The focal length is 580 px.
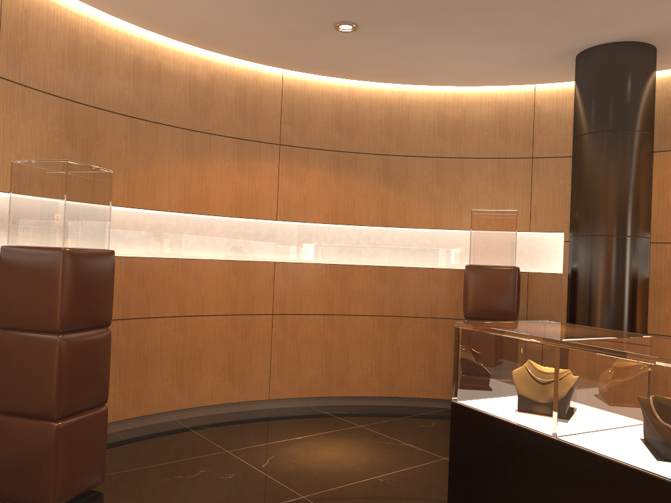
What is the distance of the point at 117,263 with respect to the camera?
471 centimetres

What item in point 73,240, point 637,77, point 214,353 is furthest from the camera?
point 214,353

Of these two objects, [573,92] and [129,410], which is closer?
[129,410]

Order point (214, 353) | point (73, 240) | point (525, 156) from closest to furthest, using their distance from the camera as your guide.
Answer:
point (73, 240) < point (214, 353) < point (525, 156)

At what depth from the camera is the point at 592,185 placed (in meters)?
4.68

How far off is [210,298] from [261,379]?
0.97 metres

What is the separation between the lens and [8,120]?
12.7 ft

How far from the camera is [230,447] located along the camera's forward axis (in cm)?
452

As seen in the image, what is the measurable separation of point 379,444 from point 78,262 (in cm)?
276

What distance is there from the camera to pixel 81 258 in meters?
3.37

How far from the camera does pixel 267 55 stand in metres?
5.24

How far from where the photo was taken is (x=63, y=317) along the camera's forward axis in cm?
326

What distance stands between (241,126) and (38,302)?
109 inches

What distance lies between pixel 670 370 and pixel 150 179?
13.7ft

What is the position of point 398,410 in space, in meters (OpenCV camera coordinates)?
(0.64, 1.60, 5.84)

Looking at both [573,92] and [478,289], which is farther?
[573,92]

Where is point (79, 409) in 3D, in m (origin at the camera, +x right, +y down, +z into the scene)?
(-1.50, 0.93, 3.41)

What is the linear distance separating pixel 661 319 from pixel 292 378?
3461mm

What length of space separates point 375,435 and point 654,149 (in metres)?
3.62

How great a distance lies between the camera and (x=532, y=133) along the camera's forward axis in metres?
5.85

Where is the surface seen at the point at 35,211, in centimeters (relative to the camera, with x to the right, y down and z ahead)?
(-173, -23, 335)

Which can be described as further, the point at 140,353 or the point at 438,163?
the point at 438,163

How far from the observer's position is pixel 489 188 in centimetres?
595
